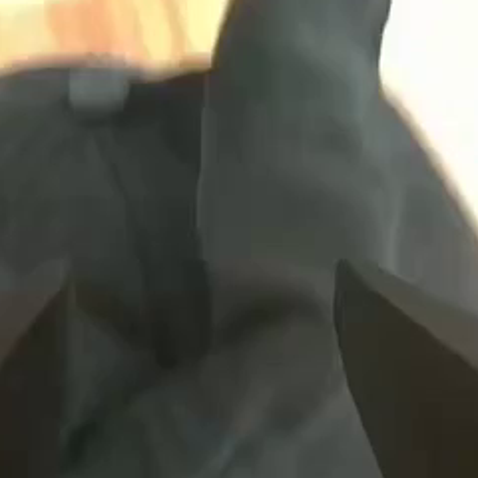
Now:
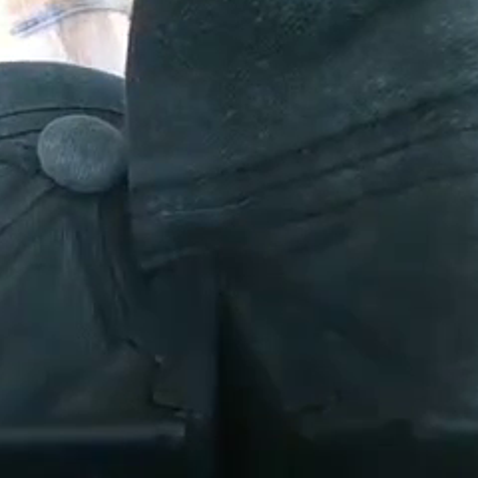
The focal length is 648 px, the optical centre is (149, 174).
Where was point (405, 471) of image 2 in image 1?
on the gripper
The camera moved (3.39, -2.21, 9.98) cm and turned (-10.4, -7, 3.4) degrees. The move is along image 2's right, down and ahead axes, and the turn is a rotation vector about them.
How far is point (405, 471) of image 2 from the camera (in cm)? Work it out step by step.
In image 1: it moves with the camera, so can't triangulate
Depth ≈ 4.2 cm
